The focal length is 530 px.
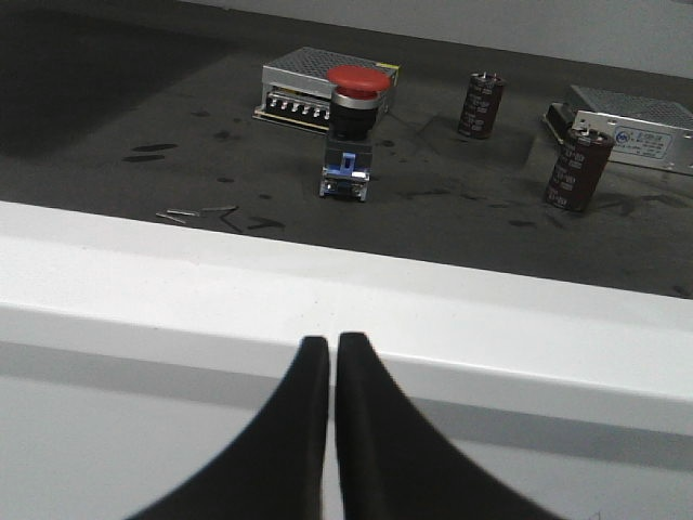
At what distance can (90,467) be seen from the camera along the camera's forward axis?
242 mm

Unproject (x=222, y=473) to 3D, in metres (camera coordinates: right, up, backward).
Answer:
(-0.014, -0.030, -0.068)

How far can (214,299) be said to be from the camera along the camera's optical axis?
0.770 feet

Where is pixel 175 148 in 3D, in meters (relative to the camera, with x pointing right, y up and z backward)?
(-0.110, 0.062, -0.376)

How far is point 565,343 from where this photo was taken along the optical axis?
0.20 meters

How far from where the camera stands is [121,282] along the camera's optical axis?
0.781 ft

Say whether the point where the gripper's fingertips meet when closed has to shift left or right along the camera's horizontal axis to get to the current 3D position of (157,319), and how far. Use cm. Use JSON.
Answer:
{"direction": "left", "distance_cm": 7.3}

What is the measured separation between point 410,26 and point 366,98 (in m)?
0.67

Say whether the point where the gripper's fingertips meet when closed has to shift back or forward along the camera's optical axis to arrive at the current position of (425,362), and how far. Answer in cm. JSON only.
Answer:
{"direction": "forward", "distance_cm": 8.5}

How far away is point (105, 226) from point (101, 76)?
1.015ft

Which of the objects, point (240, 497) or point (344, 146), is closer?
point (240, 497)

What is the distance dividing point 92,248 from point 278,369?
111 mm

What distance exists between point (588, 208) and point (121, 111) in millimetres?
361

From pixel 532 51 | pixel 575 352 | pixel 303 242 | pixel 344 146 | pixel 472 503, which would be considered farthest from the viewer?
pixel 532 51

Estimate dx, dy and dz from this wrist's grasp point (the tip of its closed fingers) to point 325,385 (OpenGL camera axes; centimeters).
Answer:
(-0.1, 0.4, 2.5)

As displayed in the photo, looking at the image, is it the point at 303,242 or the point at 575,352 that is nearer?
the point at 575,352

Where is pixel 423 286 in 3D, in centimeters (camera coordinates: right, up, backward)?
(3.9, -2.1, -22.4)

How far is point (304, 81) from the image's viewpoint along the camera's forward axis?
0.44 metres

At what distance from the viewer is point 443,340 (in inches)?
8.12

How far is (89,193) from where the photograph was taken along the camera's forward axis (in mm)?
307

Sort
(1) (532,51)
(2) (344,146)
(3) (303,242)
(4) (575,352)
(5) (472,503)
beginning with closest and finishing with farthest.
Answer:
(5) (472,503) < (4) (575,352) < (3) (303,242) < (2) (344,146) < (1) (532,51)

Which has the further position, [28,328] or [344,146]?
[344,146]

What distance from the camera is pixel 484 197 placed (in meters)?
0.38

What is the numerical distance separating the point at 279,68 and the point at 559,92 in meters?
0.42

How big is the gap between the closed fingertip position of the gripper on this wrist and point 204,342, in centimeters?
11.4

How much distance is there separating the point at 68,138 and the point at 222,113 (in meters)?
0.13

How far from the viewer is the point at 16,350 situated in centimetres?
23.4
